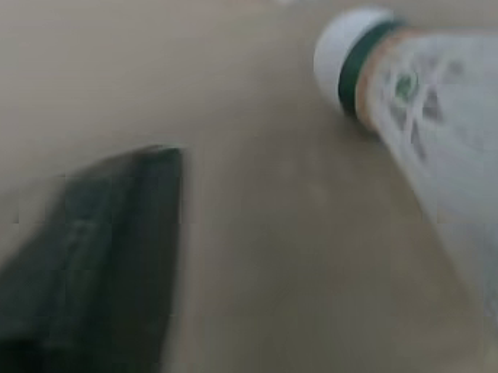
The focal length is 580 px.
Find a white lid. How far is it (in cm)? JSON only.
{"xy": [347, 28], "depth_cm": 13.0}
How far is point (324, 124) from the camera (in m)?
0.135
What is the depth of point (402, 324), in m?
0.094
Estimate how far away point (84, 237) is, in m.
0.064
